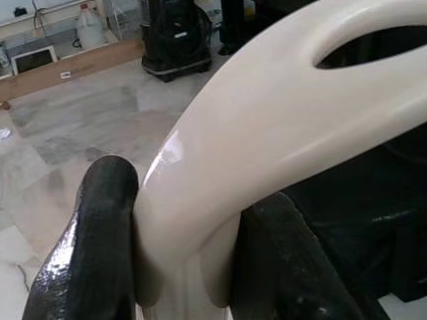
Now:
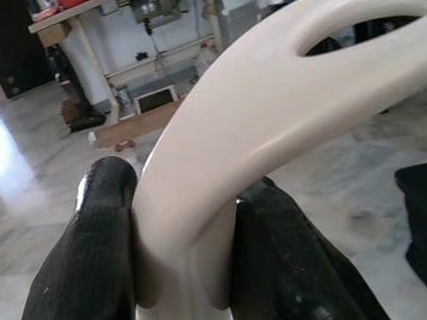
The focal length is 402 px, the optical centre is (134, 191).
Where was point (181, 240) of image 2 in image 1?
moved
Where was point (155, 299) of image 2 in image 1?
on the gripper
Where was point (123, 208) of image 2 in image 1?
on the gripper
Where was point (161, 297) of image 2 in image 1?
on the gripper
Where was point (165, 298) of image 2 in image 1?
on the gripper
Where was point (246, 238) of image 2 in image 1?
on the gripper
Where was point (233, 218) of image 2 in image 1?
on the gripper
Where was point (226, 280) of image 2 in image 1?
on the gripper
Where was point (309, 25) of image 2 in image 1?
on the gripper
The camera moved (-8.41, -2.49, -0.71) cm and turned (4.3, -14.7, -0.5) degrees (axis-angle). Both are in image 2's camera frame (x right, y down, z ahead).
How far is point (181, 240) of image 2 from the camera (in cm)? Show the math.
In image 1: it moved, so can't triangulate
Depth ≈ 6.8 cm
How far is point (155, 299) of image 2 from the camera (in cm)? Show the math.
In image 1: it moves with the camera, so can't triangulate
Depth ≈ 7.5 cm
